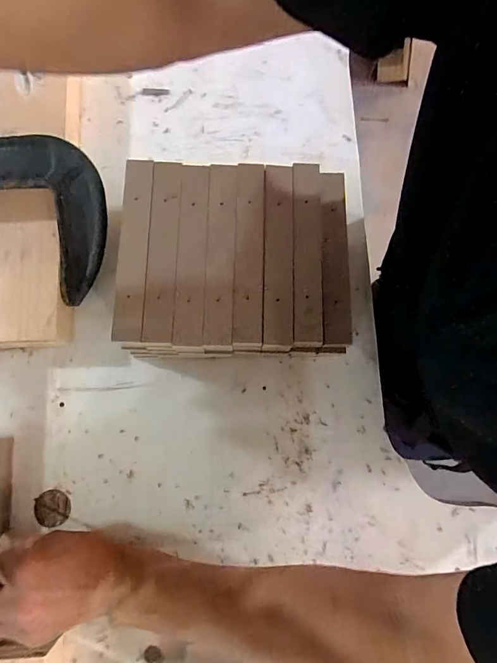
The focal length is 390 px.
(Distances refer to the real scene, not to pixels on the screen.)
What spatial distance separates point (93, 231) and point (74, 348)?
0.124 m

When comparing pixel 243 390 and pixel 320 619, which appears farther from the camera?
pixel 243 390

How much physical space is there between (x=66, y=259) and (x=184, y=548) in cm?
30.9

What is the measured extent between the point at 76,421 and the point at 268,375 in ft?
0.664

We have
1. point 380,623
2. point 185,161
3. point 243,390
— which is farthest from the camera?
point 185,161

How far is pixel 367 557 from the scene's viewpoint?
0.391 meters

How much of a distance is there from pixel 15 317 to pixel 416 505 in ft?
1.472

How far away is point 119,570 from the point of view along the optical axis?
1.066 ft

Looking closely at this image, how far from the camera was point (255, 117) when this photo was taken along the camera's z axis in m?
0.472

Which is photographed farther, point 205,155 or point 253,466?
point 205,155

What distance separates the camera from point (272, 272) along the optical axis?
0.355m

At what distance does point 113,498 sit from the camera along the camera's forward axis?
0.389 m

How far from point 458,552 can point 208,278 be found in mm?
367

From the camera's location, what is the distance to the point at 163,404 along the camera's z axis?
16.06 inches

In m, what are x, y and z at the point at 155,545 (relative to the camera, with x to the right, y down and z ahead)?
(-0.091, 0.209, 0.384)

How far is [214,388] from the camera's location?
412mm

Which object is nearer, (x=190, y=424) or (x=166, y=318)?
(x=166, y=318)

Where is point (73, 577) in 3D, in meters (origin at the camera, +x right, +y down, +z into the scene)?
(-0.140, 0.198, 0.314)

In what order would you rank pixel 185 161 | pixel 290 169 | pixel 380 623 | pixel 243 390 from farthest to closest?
pixel 185 161, pixel 243 390, pixel 290 169, pixel 380 623

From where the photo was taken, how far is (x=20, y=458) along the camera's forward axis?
15.45 inches

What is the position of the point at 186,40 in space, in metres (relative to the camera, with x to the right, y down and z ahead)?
(-0.043, -0.202, 0.271)

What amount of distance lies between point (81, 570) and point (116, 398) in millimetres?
153

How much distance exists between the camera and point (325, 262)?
14.47 inches
